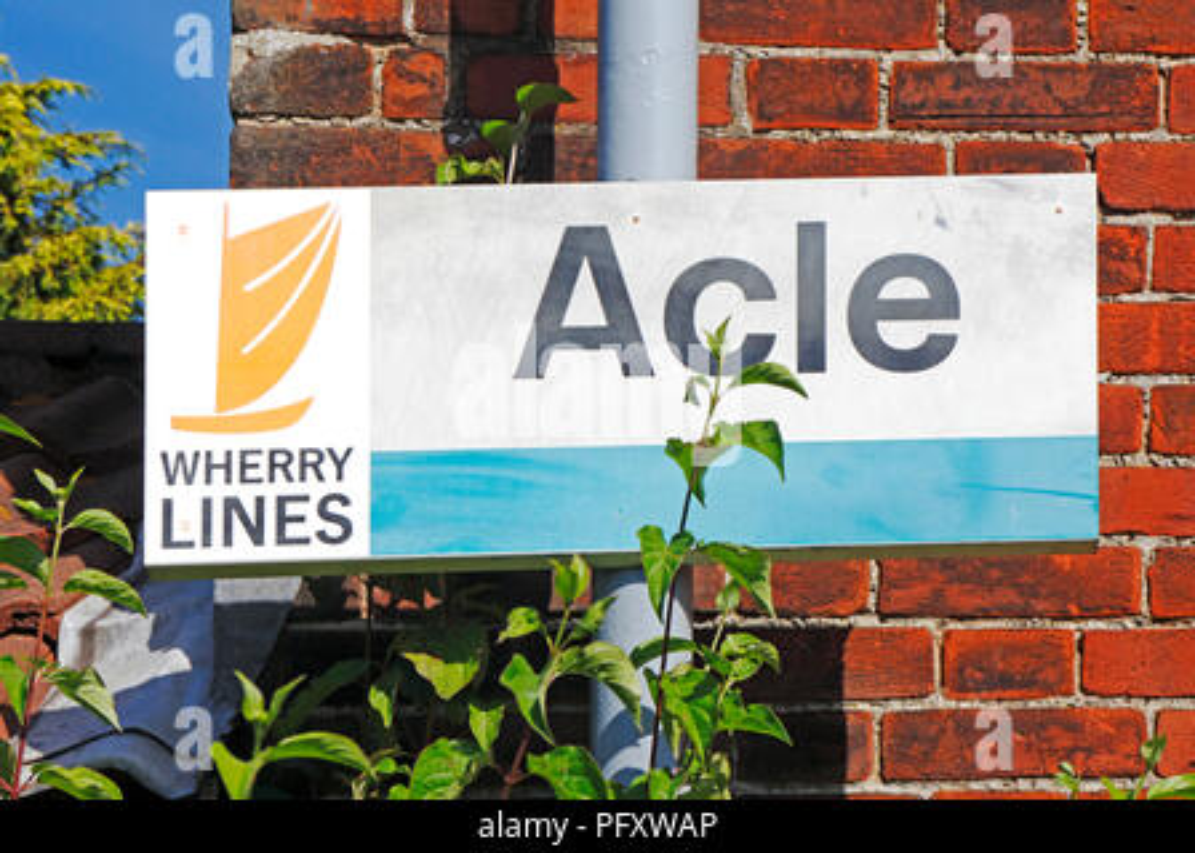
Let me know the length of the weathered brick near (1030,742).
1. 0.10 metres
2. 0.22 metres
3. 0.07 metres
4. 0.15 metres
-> 2. 0.22 metres
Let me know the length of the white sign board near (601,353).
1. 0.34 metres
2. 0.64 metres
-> 2. 0.64 metres
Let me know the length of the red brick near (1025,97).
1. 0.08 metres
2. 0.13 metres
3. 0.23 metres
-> 3. 0.23 metres
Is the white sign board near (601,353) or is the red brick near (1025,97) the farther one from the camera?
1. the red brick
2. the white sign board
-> 1. the red brick
